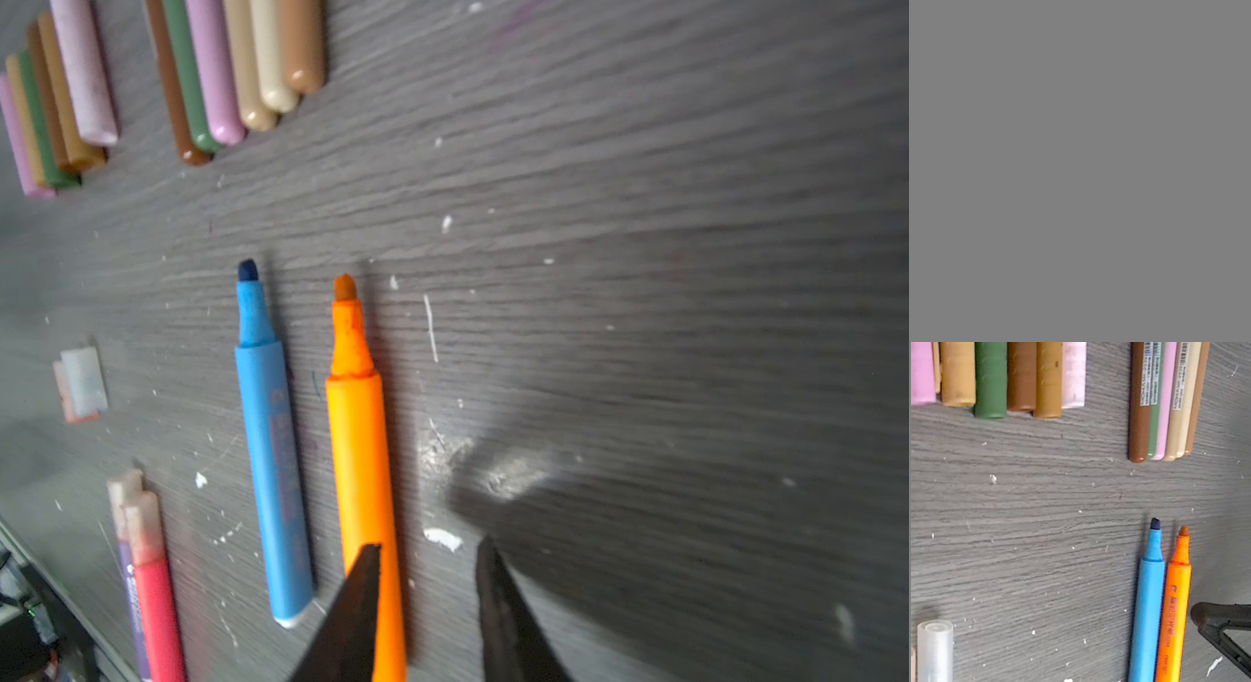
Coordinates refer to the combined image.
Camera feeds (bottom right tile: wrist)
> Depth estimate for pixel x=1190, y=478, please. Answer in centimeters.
Depth: 34.8 cm.
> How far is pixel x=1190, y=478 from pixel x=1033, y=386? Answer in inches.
Best guess: 7.6 in.
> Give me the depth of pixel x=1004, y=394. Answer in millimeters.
I'd estimate 171 mm.
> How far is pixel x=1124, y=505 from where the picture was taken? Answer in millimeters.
278 mm from the camera.
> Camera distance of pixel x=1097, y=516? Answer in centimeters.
About 25.6 cm.
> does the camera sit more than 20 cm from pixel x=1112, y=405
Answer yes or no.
Yes
